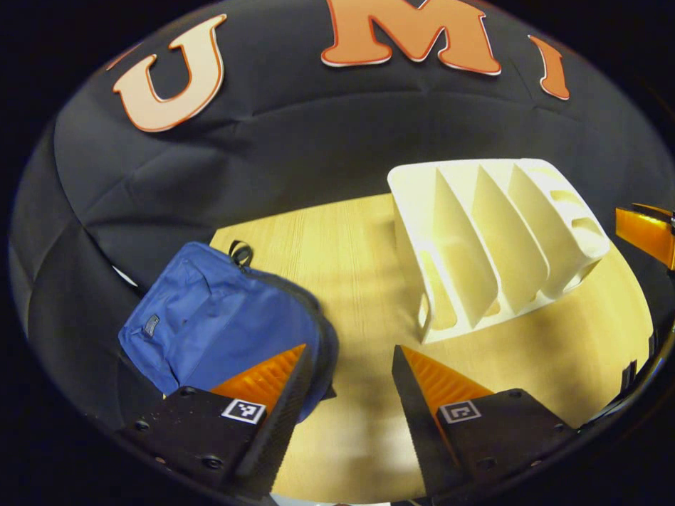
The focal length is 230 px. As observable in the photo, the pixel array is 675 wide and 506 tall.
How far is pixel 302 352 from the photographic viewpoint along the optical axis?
0.13m

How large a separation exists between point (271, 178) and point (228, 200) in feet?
0.48

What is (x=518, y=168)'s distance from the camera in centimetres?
28.7

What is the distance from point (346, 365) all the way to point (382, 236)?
31.3 cm

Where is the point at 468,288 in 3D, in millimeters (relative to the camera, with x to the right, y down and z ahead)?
(203, 62, 309)

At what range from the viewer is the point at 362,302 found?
394mm

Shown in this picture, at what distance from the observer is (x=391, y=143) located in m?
0.43

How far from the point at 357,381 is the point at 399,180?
1.202 ft

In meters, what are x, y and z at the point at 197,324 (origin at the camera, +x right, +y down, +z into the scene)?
(-0.242, 0.136, 0.320)

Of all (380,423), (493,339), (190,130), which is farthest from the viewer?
(190,130)

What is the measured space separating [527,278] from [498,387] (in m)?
0.20

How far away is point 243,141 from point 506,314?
2.048 feet

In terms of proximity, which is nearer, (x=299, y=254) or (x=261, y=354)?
(x=261, y=354)

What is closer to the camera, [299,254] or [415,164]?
[415,164]

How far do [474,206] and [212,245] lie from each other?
2.298 feet

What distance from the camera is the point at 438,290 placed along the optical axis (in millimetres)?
374

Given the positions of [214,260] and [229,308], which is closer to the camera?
[229,308]

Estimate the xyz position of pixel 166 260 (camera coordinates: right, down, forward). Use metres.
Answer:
(-0.590, 0.023, 0.626)

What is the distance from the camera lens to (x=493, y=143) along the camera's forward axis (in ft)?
1.35

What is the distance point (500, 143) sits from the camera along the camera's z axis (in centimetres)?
40.7

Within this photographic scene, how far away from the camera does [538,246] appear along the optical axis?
21.3 cm

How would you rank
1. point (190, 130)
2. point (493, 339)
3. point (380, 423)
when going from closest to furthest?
1. point (380, 423)
2. point (493, 339)
3. point (190, 130)

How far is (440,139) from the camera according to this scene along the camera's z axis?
0.42 m
